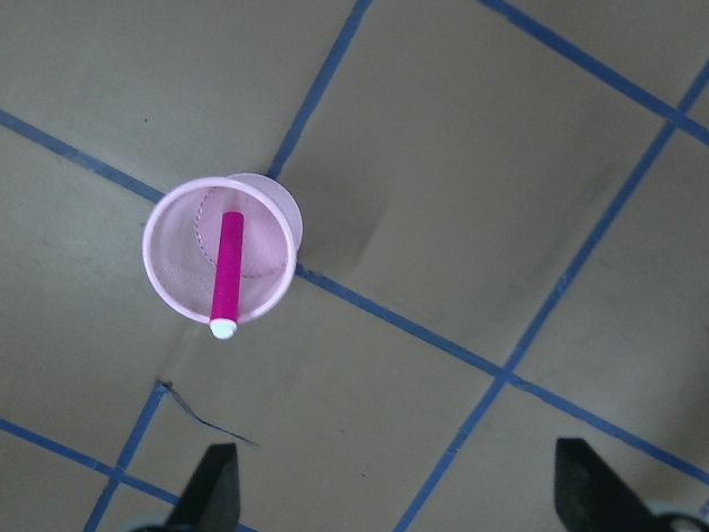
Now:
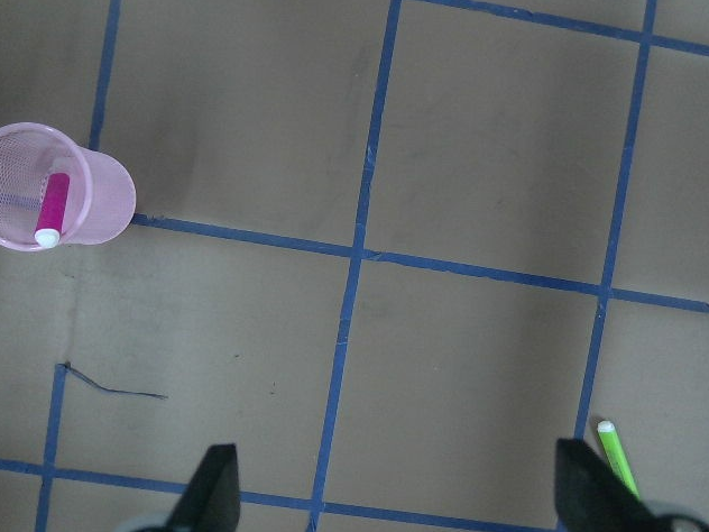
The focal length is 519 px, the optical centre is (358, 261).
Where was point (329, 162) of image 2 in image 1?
[516, 275]
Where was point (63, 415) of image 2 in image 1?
[147, 429]
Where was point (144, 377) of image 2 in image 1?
[241, 421]
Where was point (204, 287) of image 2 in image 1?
[335, 357]
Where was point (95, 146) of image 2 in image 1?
[273, 172]
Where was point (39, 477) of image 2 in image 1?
[106, 478]
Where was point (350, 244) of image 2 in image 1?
[501, 364]
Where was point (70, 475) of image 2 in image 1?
[136, 484]
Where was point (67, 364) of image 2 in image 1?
[169, 384]
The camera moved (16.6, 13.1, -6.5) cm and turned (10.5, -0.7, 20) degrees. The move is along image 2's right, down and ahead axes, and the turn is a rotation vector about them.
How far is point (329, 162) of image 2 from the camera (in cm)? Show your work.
Same point in image 1: (516, 275)
Lens distortion: small
Corrected for the turn = (516, 275) rotated by (-10.5, 0.7, -20) degrees = (537, 312)
Shift in x = 537 - 329 = 208 px
Pixels from centre = 537 - 358 = 179 px
Depth = (focal length * move right - pixels from centre * move ahead) / shift = (519 * 16.6 - 179 * (-6.5)) / 208 = (8615.4 - (-1163.5)) / 208 = 9778.9 / 208 = 47.0 cm
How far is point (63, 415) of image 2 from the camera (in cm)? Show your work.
Same point in image 1: (147, 429)
Lens distortion: small
Corrected for the turn = (147, 429) rotated by (-10.5, 0.7, -20) degrees = (228, 609)
Shift in y = 609 - 415 = 194 px
Pixels from centre = 609 - 261 = 348 px
Depth = (focal length * move down - pixels from centre * move ahead) / shift = (519 * 13.1 - 348 * (-6.5)) / 194 = (6798.9 - (-2262)) / 194 = 9060.9 / 194 = 46.7 cm
